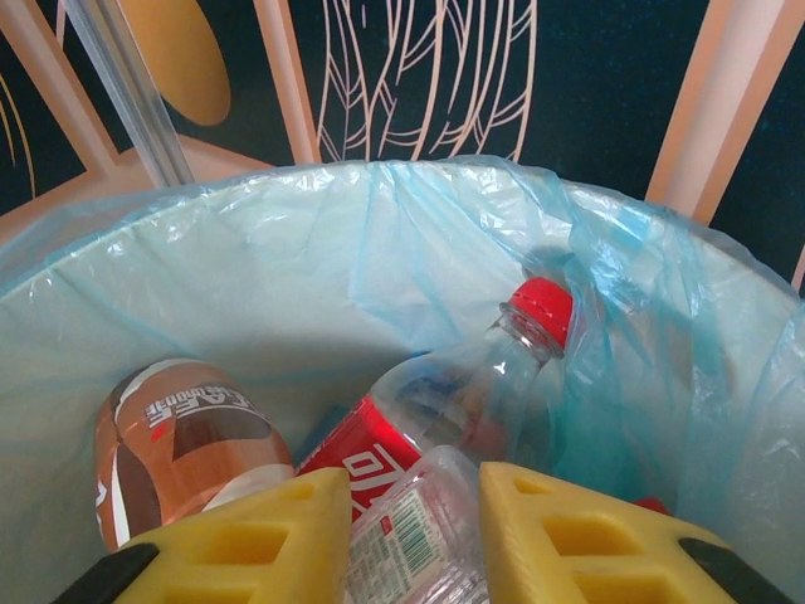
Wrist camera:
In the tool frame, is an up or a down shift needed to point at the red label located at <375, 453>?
down

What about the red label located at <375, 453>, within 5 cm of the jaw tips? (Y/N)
N

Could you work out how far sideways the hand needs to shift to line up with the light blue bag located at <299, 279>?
4.7 cm left

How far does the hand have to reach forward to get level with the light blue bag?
13.1 cm

